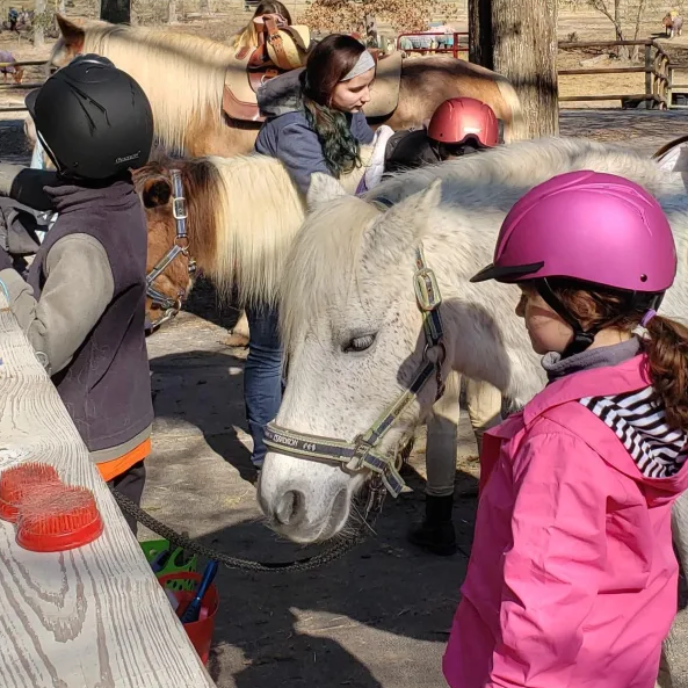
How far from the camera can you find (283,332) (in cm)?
302

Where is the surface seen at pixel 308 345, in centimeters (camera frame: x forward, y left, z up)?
(288, 8, 0)

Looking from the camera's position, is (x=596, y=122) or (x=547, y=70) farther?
(x=596, y=122)

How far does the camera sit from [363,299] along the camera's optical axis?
280 centimetres

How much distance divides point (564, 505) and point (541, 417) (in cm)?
16

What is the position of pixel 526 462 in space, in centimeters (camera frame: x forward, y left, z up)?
(191, -30, -19)

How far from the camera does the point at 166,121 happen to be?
8.55 m

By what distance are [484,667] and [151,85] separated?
23.0 ft

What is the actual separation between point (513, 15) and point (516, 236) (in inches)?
235

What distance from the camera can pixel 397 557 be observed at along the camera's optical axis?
485 centimetres

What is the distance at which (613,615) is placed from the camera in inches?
78.0

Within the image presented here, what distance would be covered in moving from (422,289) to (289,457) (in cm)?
52

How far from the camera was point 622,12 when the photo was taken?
48403 mm

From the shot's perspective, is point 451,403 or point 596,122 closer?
point 451,403

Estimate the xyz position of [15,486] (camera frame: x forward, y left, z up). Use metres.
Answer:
(2.42, 0.65, -0.29)

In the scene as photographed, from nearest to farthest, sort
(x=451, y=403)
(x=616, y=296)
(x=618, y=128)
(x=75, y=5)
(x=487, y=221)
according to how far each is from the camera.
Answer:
1. (x=616, y=296)
2. (x=487, y=221)
3. (x=451, y=403)
4. (x=618, y=128)
5. (x=75, y=5)

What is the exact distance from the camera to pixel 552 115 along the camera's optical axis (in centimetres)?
780

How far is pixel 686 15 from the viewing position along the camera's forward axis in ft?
176

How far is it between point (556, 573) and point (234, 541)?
337 centimetres

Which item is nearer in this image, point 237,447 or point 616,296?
point 616,296

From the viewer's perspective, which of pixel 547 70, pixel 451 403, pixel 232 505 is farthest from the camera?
pixel 547 70

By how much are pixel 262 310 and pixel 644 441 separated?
322 centimetres

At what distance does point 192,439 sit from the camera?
6401 mm
